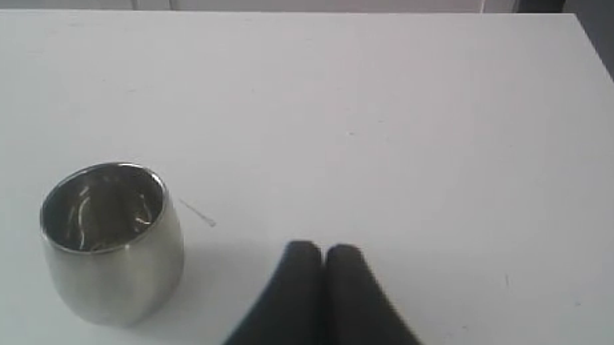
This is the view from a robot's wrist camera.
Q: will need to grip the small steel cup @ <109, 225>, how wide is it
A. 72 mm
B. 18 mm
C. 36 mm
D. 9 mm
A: A
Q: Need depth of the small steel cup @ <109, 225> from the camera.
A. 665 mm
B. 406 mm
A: B
